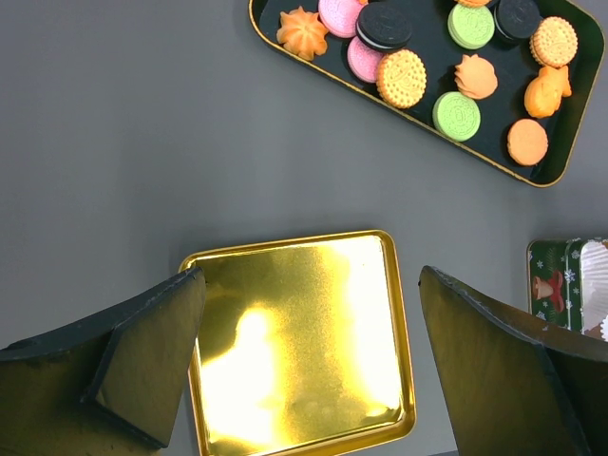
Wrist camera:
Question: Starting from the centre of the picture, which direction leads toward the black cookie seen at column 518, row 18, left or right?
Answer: right

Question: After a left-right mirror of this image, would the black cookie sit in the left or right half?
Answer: left

